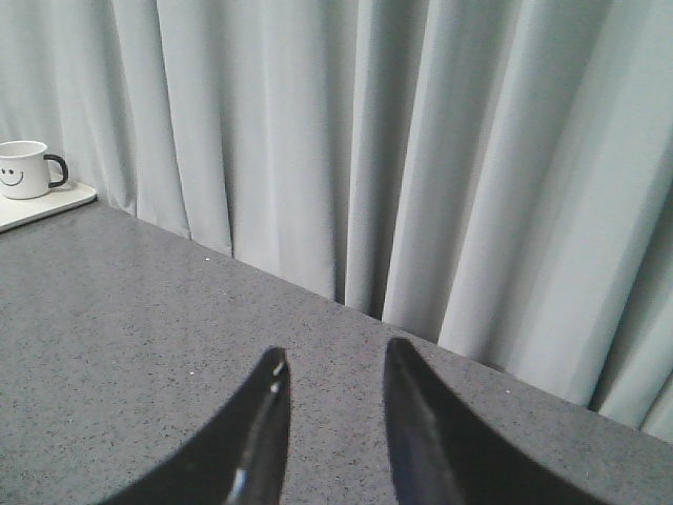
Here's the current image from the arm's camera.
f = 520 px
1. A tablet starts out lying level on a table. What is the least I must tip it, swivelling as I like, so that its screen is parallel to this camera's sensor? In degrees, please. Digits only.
61
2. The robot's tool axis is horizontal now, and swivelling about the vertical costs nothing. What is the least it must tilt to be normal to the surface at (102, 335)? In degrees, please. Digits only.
90
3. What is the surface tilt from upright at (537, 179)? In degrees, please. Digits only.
0
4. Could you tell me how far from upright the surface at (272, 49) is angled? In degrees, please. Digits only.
4
